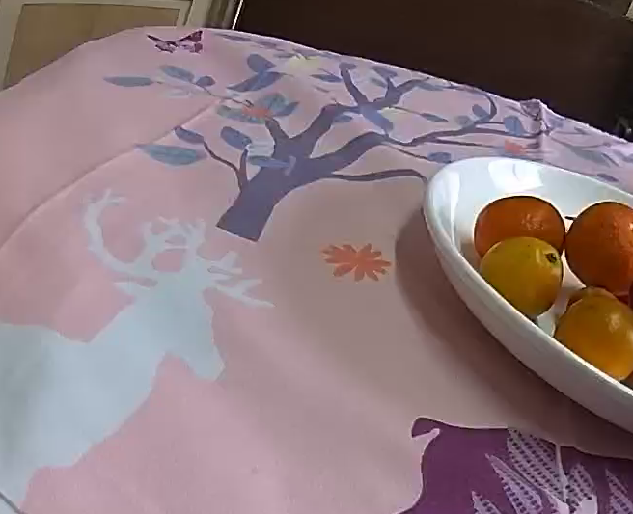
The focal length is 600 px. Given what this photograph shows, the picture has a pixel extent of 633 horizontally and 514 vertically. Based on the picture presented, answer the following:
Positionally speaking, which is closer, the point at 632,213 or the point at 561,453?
the point at 561,453

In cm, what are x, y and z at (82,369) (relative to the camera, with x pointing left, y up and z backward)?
(8.2, -3.4, -19.2)

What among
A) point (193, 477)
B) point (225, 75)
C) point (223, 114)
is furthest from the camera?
point (225, 75)

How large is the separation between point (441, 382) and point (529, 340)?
3.9cm

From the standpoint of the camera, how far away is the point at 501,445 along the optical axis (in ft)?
0.652

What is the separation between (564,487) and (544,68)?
111.8cm

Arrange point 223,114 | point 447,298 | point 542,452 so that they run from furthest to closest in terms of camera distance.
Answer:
point 223,114 > point 447,298 > point 542,452

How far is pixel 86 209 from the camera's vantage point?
27.2 centimetres

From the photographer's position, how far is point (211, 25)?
3.684ft

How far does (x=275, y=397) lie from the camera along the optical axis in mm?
201

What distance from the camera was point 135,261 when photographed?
0.247 m

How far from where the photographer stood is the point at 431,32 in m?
1.137

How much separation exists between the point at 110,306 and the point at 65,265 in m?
0.034

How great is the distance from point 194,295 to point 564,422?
15.8cm

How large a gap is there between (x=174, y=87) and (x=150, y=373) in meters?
0.310

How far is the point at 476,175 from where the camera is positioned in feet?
1.118

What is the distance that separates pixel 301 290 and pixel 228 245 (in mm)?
45

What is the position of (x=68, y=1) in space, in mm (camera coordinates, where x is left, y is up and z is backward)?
(559, 563, -1117)

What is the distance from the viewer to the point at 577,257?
258mm

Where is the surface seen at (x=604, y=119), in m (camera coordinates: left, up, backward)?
(-0.586, 0.320, -1.143)

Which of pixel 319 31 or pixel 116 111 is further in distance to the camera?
pixel 319 31

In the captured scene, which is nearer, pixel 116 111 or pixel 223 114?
pixel 116 111

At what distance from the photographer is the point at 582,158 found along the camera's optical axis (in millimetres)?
525
